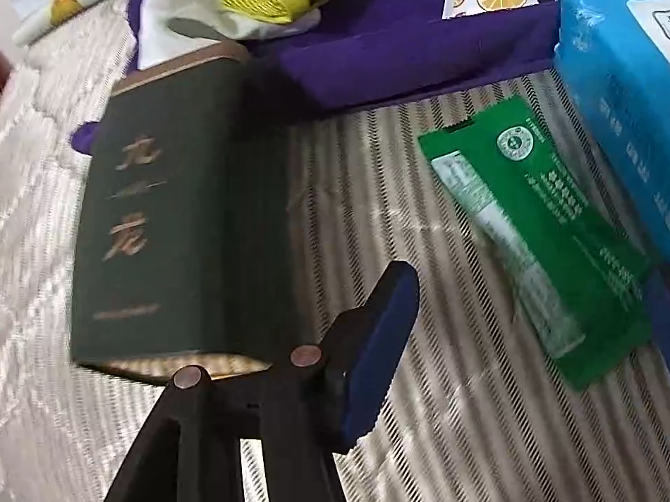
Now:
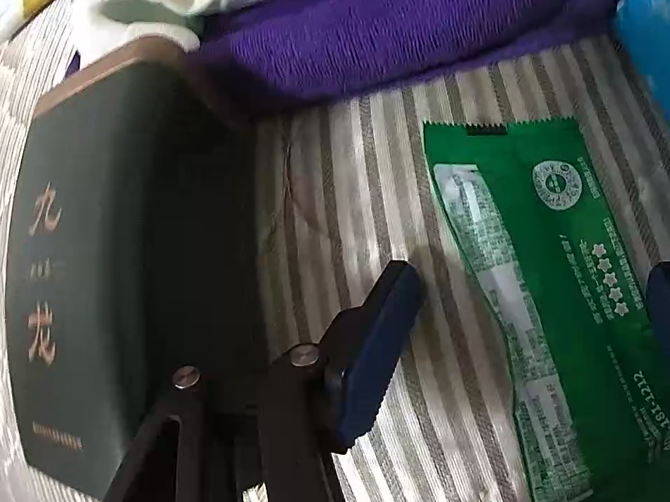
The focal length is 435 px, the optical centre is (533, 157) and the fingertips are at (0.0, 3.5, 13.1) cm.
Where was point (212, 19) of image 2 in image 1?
[252, 44]
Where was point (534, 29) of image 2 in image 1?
[496, 64]
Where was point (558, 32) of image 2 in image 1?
[513, 67]
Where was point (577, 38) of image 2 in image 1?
[526, 72]
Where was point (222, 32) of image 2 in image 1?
[262, 54]
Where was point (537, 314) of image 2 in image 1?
[517, 230]
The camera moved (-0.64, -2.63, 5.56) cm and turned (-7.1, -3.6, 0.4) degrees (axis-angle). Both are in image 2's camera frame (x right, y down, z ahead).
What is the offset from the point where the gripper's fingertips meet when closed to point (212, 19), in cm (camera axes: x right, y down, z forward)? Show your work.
Match in image 1: (252, 44)
Lens distortion: too large to triangulate
Estimated depth ~ 14.6 cm
Right of the camera ~ -14.2 cm
Down from the camera ~ -6.1 cm
From the fingertips = (right, down, depth) - fingertips = (-14.2, -6.1, 14.6) - (0.0, 3.5, 13.1) = (-14.2, -9.6, 1.5) cm
Between the fingers? no
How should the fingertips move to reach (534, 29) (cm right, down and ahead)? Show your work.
Match in image 1: (496, 64)
Lens distortion: too large to triangulate
Estimated depth ~ 14.5 cm
Right of the camera = (x - centre x) * depth / focal length = (534 - 533) * 14.5 / 435 = 0.0 cm
Down from the camera = (y - centre y) * depth / focal length = (29 - 157) * 14.5 / 435 = -4.3 cm
From the fingertips = (right, down, depth) - fingertips = (0.0, -4.3, 14.5) - (0.0, 3.5, 13.1) = (0.0, -7.8, 1.4) cm
Between the fingers? no
